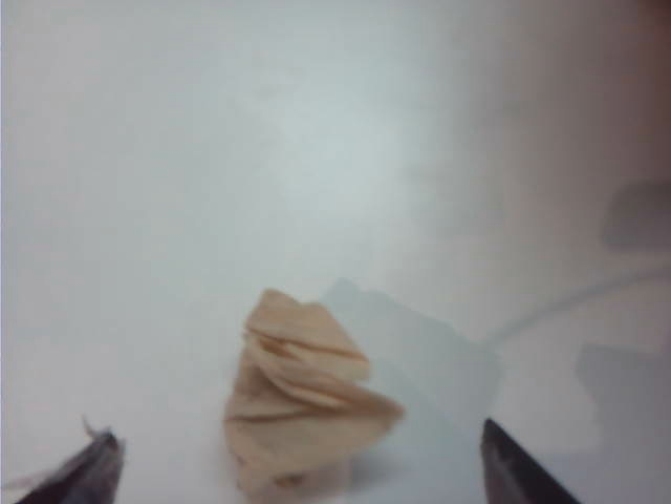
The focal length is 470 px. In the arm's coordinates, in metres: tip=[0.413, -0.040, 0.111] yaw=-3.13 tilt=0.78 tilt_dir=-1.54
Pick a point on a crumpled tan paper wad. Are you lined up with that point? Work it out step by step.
Crumpled tan paper wad: pixel (305, 403)
Going straight down, the gripper lands at: (311, 429)
Offset right in the picture ≈ -0.002 m
Offset up in the picture ≈ 0.006 m
Picture right, in the arm's axes = (cos(yaw), sin(yaw)) = (cos(-3.13), sin(-3.13)) = (-1.000, -0.012)
Picture up, in the arm's axes = (-sin(yaw), cos(yaw)) = (0.012, -1.000)
Move = offset right * picture right + offset up * picture up = -0.002 * (-1.000, -0.012) + 0.006 * (0.012, -1.000) = (0.002, -0.006) m
Target = tip + move = (0.413, -0.040) + (0.002, -0.006) = (0.415, -0.046) m
Distance to move = sqrt(0.002^2 + (-0.006)^2) = 0.006 m
Lined up (within 0.02 m)? 0.006 < 0.02, so yes
